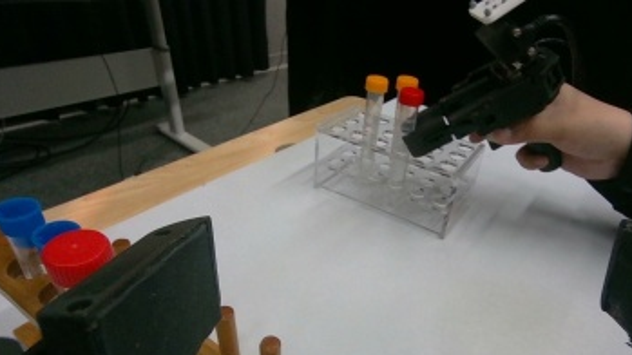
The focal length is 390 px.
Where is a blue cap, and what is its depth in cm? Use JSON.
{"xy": [17, 212], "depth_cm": 17.4}
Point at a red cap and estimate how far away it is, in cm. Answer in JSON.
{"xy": [78, 250], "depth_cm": 14.0}
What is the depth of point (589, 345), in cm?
29.6
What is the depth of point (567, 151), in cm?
35.0
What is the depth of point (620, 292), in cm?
8.2
